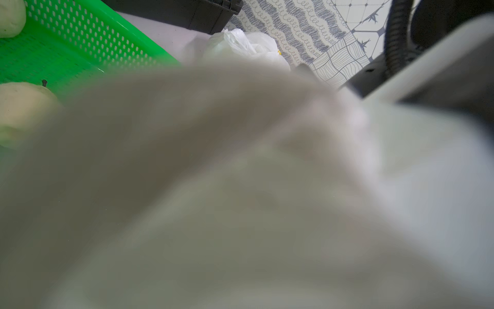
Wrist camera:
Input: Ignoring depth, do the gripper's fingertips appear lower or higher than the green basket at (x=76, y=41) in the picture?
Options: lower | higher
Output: lower
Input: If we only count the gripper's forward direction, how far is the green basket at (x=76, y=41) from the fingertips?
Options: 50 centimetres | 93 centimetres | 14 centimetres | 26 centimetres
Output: 26 centimetres
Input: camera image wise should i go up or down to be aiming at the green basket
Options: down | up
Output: up
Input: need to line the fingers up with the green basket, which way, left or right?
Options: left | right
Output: left
